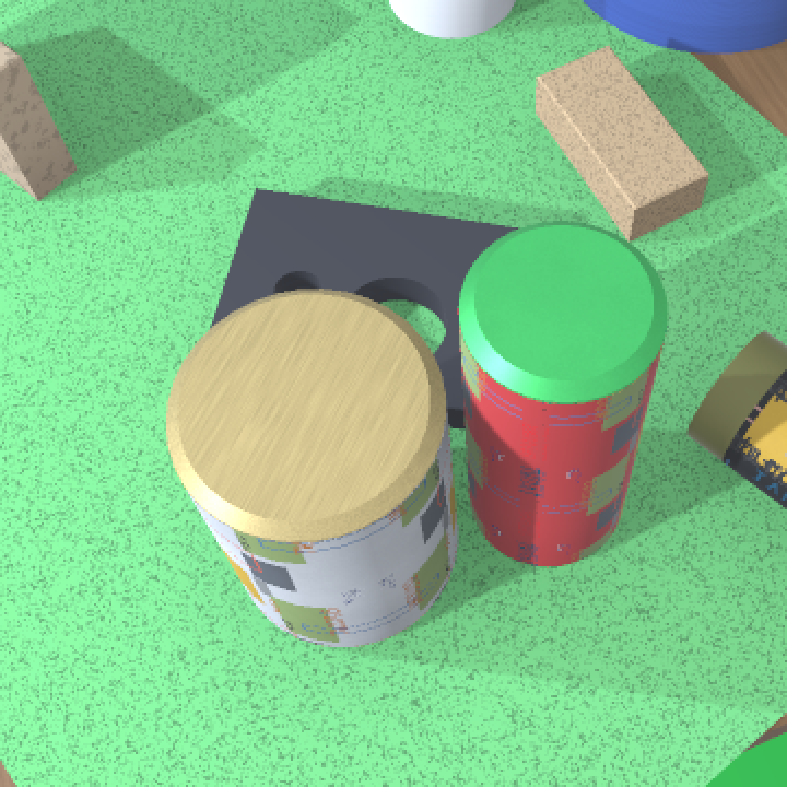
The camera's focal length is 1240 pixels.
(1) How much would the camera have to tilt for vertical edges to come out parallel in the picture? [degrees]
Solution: 63
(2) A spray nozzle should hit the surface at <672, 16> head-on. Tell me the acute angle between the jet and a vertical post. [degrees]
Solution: 83
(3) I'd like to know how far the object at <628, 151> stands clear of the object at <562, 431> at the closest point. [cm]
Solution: 8.3
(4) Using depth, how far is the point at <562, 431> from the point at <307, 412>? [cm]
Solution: 6.7
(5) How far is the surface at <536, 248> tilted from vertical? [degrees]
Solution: 90
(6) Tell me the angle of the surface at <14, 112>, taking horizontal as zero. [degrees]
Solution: 90
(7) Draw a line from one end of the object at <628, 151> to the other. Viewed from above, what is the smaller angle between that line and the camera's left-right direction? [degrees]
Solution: 63
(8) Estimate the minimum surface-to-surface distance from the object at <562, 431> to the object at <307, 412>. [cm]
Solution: 0.6
